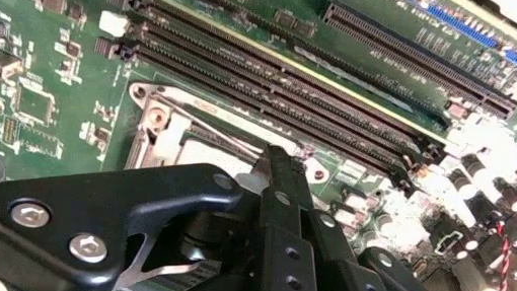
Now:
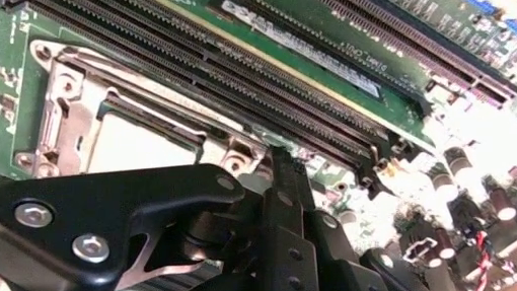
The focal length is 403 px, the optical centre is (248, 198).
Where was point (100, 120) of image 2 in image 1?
[182, 145]
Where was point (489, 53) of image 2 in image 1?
[491, 77]
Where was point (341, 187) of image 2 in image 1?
[378, 193]
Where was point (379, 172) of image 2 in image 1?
[413, 175]
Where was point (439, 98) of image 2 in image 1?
[455, 114]
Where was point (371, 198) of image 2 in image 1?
[407, 198]
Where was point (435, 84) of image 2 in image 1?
[451, 104]
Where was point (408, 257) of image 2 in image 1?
[438, 250]
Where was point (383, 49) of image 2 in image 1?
[410, 78]
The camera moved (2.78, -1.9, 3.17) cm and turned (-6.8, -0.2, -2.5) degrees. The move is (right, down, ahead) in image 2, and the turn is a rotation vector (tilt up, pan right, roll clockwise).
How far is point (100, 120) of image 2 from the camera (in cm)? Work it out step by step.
In image 1: (182, 145)
Lens distortion: small
Without the rotation = (182, 145) rotated by (6.8, 0.2, 2.5) degrees = (185, 92)
Parallax in x = 185 - 100 = 85 px
Pixels from centre = 185 - 248 = -63 px
Depth = (focal length * move right - pixels from centre * move ahead) / parallax = (403 * 2.78 - (-63) * 3.17) / 85 = (1120.34 - (-199.71)) / 85 = 1320.05 / 85 = 15.5 cm
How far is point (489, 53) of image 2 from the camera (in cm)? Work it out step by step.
In image 1: (491, 77)
Lens distortion: small
Without the rotation = (491, 77) rotated by (6.8, 0.2, 2.5) degrees = (510, 34)
Parallax in x = 510 - 489 = 21 px
Pixels from centre = 510 - 248 = 262 px
Depth = (focal length * move right - pixels from centre * move ahead) / parallax = (403 * 2.78 - 262 * 3.17) / 21 = (1120.34 - 830.54) / 21 = 289.8 / 21 = 13.8 cm
